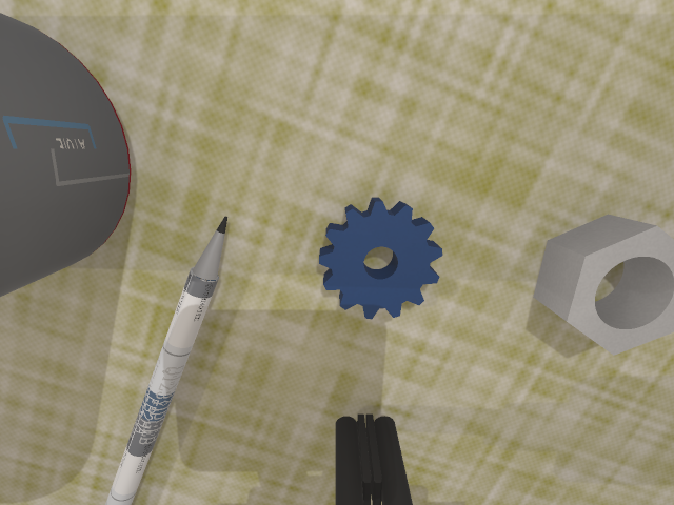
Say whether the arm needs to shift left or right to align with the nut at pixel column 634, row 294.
Right
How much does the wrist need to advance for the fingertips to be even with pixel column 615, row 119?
Around 0.005 meters
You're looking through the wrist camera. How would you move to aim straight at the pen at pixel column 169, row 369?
0.060 meters left and 0.025 meters up
